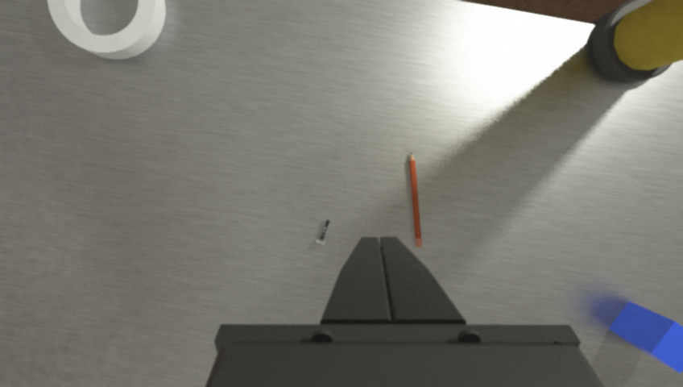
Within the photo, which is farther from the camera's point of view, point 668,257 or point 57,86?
point 668,257

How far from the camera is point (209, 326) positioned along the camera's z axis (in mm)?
438

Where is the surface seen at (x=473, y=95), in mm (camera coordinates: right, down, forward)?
(153, -114, 430)

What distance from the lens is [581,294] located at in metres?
0.450

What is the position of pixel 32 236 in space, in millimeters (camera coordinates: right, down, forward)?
(-354, 49, 425)

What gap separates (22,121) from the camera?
0.417m

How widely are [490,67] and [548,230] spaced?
206mm

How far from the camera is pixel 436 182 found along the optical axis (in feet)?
1.429

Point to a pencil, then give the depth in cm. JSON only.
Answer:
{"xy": [415, 201], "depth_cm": 42.9}

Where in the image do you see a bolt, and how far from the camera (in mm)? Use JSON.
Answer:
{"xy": [324, 233], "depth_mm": 427}

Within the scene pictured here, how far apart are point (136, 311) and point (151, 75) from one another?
273 millimetres

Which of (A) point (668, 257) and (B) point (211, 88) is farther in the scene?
(A) point (668, 257)

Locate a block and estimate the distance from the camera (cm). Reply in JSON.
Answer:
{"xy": [651, 334], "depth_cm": 40.5}

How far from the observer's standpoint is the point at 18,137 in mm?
417

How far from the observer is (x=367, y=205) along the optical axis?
435 mm

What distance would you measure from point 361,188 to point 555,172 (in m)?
0.231

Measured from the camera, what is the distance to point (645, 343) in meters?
0.404

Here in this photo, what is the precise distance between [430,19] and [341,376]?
43.3cm

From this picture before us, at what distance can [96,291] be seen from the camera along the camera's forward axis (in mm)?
431
